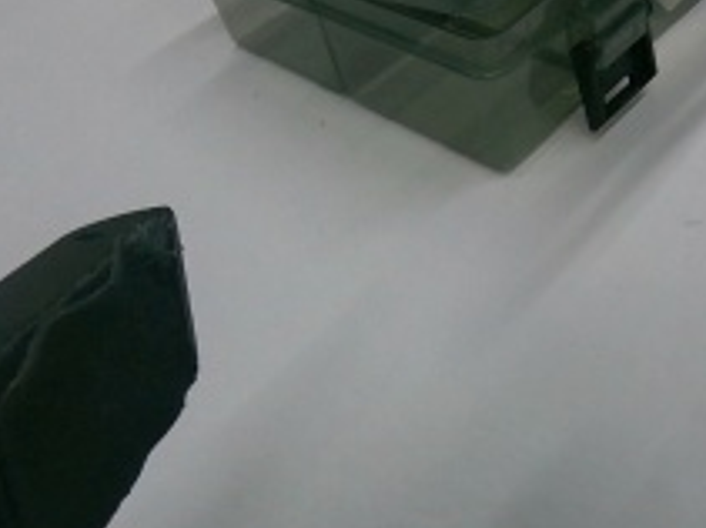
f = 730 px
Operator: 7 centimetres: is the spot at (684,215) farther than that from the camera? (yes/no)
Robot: yes
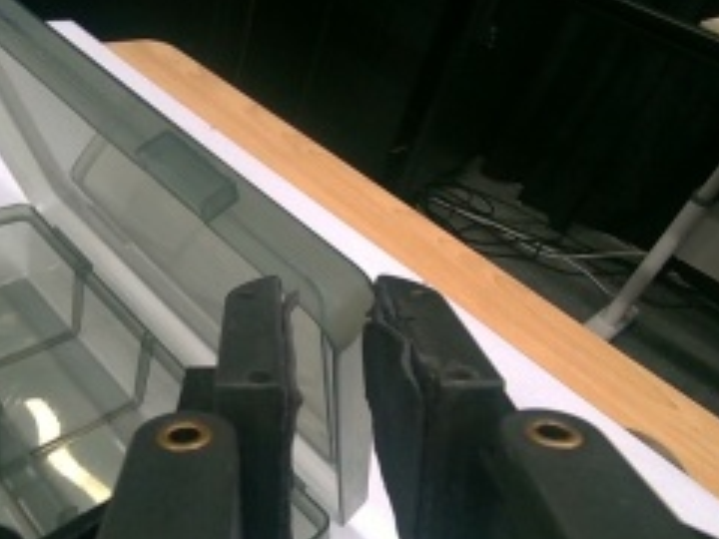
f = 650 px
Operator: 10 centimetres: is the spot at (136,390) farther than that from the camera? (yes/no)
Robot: yes
